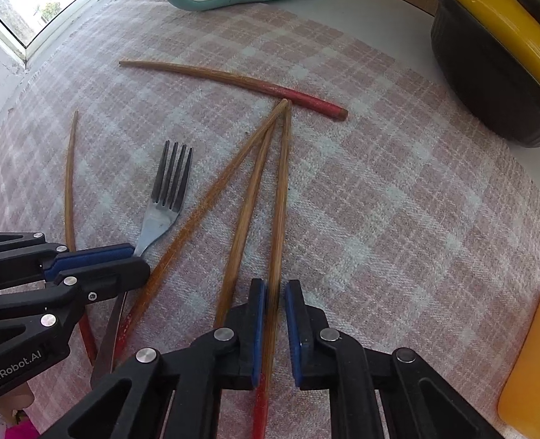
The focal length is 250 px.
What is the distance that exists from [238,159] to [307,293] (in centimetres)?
8.5

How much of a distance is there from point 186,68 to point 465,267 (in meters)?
0.24

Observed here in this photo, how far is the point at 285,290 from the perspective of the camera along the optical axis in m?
0.11

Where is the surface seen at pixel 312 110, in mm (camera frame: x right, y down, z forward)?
(27, -69, 147)

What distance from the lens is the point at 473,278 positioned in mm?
114

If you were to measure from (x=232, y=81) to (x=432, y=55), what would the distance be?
0.18 m

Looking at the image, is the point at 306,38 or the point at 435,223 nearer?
the point at 435,223

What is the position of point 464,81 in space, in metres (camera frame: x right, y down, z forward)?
(0.144, -0.102, 0.122)

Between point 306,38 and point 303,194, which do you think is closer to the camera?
point 303,194

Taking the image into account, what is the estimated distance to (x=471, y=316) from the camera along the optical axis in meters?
0.11

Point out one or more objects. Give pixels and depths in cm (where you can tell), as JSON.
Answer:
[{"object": "fork", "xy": [169, 190], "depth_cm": 14.3}, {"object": "yellow lid", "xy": [510, 30]}]

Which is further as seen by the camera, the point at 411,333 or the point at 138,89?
the point at 138,89

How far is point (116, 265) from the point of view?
0.11 metres

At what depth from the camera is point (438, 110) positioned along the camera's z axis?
0.459ft

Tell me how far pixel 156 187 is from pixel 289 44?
0.15 m

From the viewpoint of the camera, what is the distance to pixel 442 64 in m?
0.14

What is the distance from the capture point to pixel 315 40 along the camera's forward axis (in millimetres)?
163

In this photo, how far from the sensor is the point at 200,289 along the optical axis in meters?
0.13
